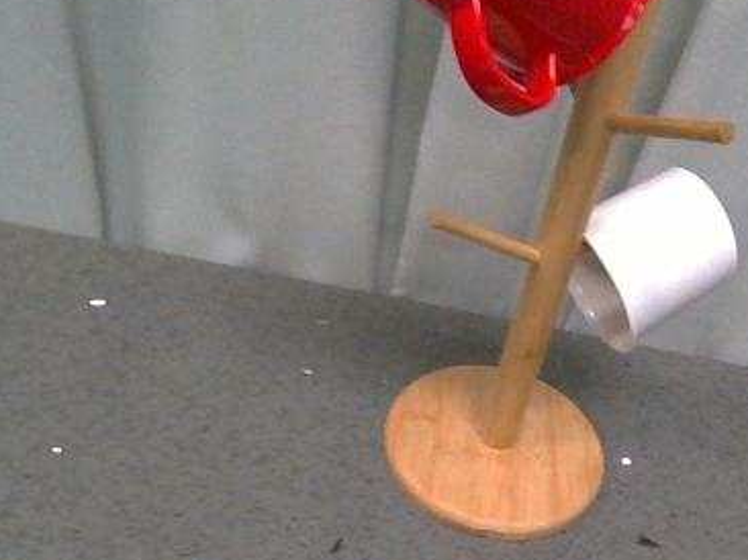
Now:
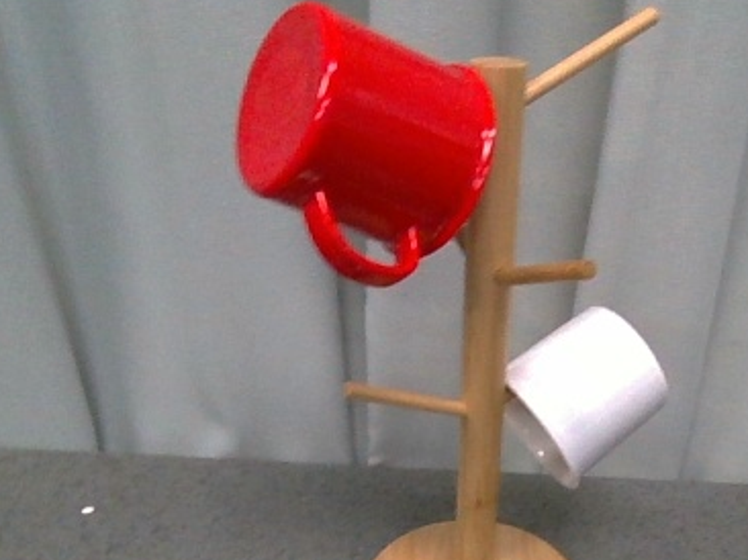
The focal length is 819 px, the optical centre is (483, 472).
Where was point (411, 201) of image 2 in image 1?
[562, 25]
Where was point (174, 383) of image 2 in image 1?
[197, 177]
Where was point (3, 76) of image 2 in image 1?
out of view
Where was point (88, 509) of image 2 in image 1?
[99, 302]
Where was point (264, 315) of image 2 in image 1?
[309, 118]
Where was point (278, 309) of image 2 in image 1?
[326, 114]
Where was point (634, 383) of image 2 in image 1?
[710, 254]
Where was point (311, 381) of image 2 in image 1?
[347, 198]
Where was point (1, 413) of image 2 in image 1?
[0, 182]
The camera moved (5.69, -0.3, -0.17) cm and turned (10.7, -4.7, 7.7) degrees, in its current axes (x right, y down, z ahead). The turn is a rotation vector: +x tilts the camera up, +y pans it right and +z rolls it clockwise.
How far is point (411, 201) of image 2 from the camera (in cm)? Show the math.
Same point in image 1: (562, 25)
Lens distortion: small
Without the rotation = (562, 25) rotated by (-10.7, 4.7, -7.7) degrees = (575, 194)
Disparity in x = 575 - 411 = 164 px
Pixels from centre = 575 - 483 = 92 px
Depth = (focal length * move right - pixels from centre * move ahead) / disparity = (819 * 5.69 - 92 * (-0.17)) / 164 = (4660.11 - (-15.64)) / 164 = 4675.75 / 164 = 28.5 cm
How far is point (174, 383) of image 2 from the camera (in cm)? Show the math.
Same point in image 1: (197, 177)
Lens distortion: small
Without the rotation = (197, 177) rotated by (-10.7, 4.7, -7.7) degrees = (257, 379)
Disparity in x = 257 - 174 = 83 px
Pixels from centre = 257 - 483 = -226 px
Depth = (focal length * move right - pixels from centre * move ahead) / disparity = (819 * 5.69 - (-226) * (-0.17)) / 83 = (4660.11 - 38.42) / 83 = 4621.69 / 83 = 55.7 cm
